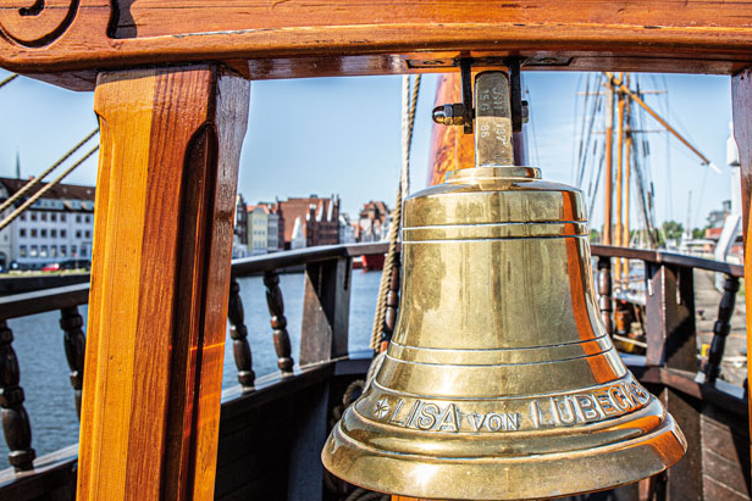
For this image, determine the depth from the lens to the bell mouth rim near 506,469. The bell mouth rim near 506,469 sits about 717 mm away.
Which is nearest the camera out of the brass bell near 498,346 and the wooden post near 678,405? Should be the brass bell.
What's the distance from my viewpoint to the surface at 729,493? 2336 mm from the camera.
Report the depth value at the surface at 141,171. Maybe 854 mm.
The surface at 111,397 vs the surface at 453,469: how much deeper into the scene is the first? Roughly 122 mm.
